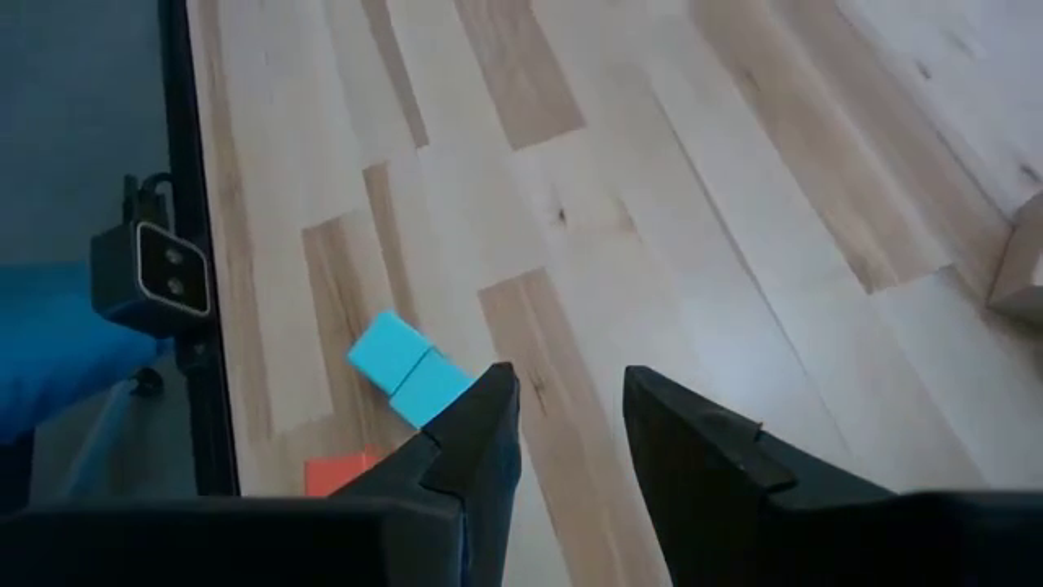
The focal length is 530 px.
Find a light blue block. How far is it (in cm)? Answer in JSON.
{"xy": [388, 349], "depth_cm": 24.0}
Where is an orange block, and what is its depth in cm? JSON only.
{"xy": [331, 473], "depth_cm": 22.4}
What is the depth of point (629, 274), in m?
0.271
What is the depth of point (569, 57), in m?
0.328
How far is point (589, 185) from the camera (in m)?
0.294
